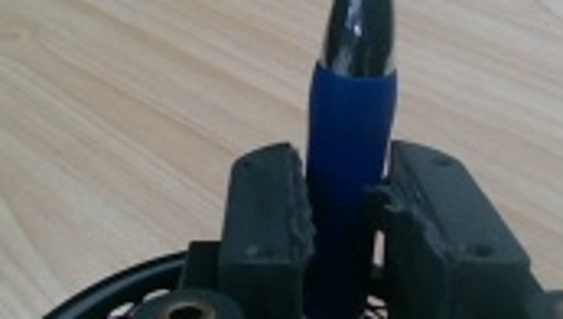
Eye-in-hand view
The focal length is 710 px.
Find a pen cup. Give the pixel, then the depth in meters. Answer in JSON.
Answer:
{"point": null, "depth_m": null}
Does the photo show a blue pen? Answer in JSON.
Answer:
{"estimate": true}
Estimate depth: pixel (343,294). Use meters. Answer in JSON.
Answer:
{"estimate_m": 0.097}
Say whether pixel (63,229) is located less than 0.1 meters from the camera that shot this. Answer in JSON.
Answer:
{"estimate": false}
